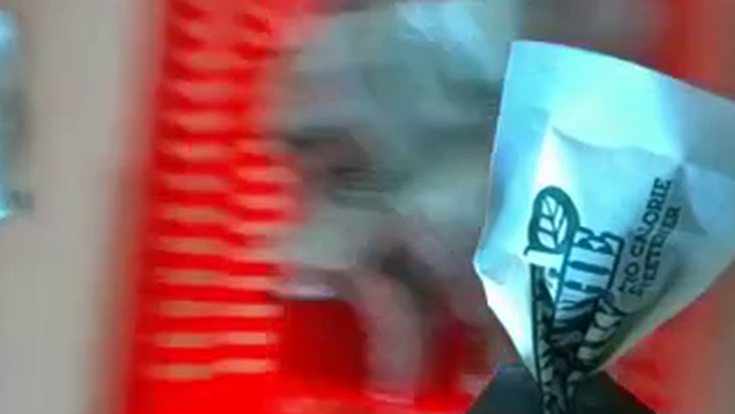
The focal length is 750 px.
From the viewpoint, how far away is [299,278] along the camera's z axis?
0.664ft

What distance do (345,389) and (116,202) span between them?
0.090m

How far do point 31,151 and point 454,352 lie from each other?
0.143 meters

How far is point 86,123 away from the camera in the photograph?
0.241 m

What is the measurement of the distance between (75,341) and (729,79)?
0.650 feet

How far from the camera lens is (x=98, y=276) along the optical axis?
0.765 ft

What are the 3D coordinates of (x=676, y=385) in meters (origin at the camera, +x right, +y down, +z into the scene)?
(0.079, 0.045, 0.180)

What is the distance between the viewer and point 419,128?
18.1 centimetres

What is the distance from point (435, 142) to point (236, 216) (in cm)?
6.0

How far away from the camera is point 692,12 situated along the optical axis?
19.3 centimetres

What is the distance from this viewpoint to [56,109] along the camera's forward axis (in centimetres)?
24.5

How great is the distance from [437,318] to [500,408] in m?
0.100

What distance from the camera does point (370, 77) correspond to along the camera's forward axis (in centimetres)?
18.7

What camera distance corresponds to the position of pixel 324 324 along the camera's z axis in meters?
0.202

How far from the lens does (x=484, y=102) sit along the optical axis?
0.572 ft

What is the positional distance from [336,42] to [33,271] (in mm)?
117

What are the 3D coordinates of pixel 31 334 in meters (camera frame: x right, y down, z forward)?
(-0.098, 0.038, 0.237)

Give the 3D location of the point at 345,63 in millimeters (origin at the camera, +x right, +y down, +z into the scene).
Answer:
(-4, -35, 192)
